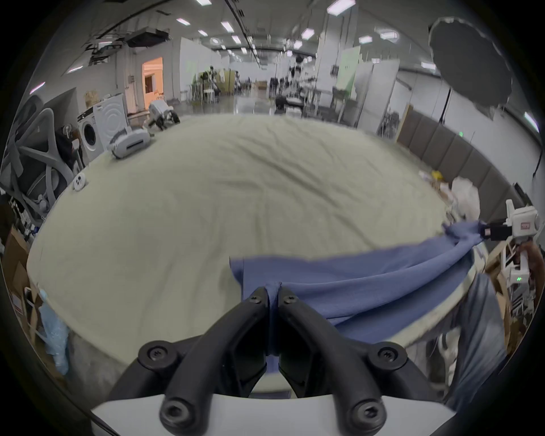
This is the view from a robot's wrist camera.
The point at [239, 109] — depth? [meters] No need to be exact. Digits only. 3.27
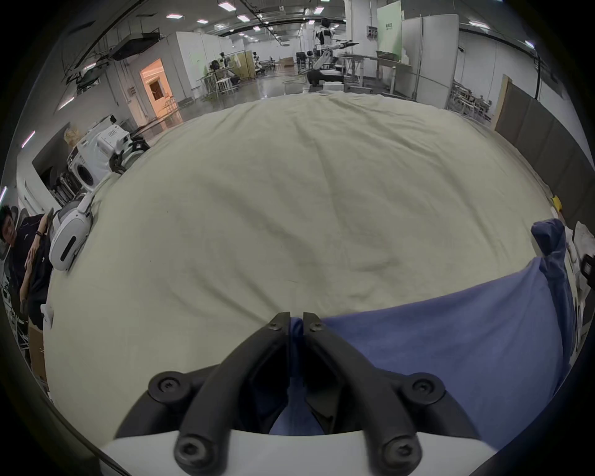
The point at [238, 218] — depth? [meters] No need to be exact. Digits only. 0.16
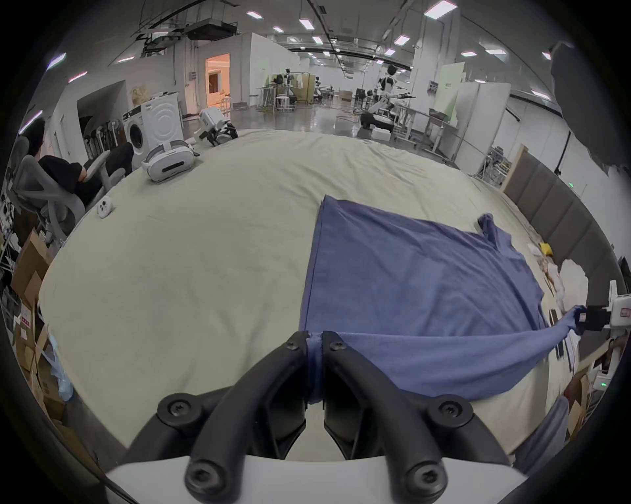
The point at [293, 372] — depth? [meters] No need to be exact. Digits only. 0.07
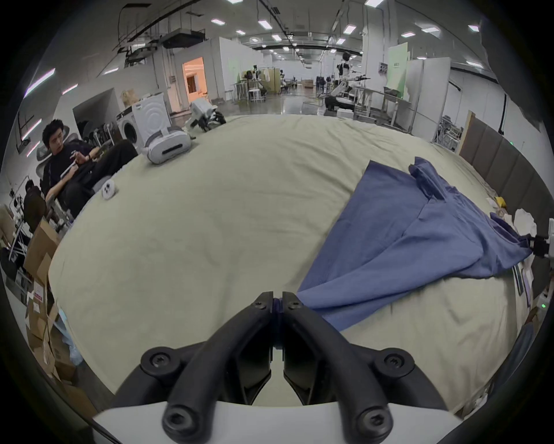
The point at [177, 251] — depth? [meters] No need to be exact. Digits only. 0.22
